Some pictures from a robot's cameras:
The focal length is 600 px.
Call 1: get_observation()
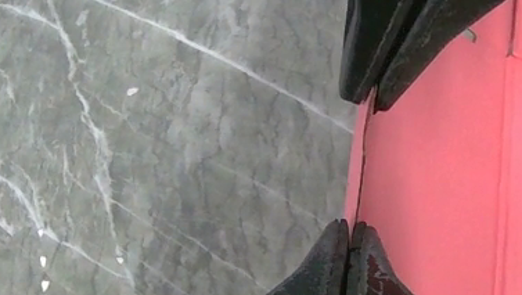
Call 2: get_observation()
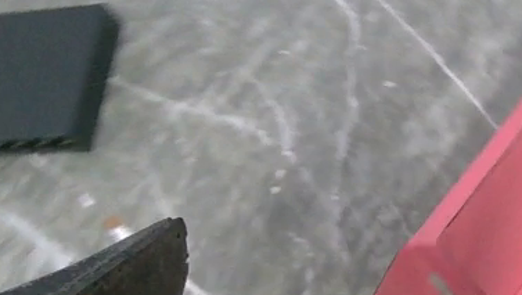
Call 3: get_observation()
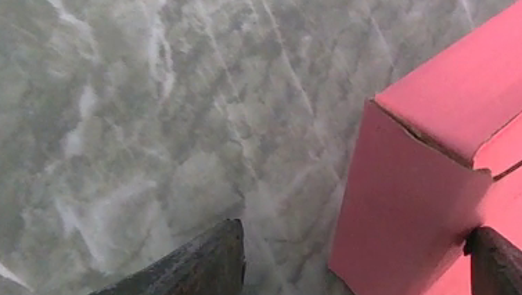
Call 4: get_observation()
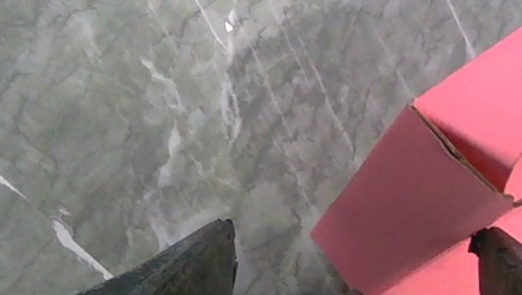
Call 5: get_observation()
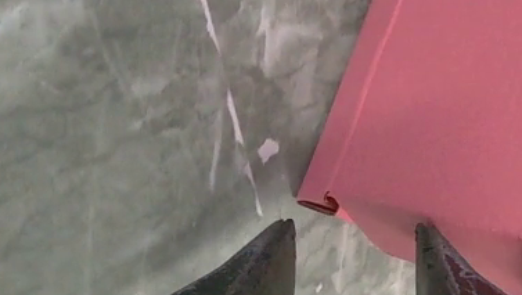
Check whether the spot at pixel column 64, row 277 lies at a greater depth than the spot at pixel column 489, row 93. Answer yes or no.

Yes

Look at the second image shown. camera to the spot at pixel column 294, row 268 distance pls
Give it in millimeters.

The camera is 322 millimeters from the spot at pixel column 294, row 268.

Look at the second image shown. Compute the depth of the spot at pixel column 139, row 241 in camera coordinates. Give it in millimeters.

Looks like 132 millimeters.

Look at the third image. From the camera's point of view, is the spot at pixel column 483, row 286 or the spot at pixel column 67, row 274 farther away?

The spot at pixel column 67, row 274 is more distant.

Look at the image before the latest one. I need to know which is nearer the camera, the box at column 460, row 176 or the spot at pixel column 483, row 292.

The box at column 460, row 176 is the nearer one.

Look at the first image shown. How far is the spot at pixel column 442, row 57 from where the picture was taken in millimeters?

The spot at pixel column 442, row 57 sits about 208 millimeters away.

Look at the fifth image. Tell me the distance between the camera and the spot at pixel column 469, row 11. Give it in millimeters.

156 millimeters.

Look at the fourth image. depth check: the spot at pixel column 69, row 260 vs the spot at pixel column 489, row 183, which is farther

It would be the spot at pixel column 69, row 260.

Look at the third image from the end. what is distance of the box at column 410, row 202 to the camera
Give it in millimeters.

Its depth is about 125 millimeters.

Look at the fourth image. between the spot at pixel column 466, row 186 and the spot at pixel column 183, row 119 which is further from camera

The spot at pixel column 183, row 119, it's more distant.

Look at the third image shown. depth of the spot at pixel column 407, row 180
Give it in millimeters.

About 121 millimeters from the camera.

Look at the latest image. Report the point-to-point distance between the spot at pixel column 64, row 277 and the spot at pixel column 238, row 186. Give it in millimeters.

56 millimeters

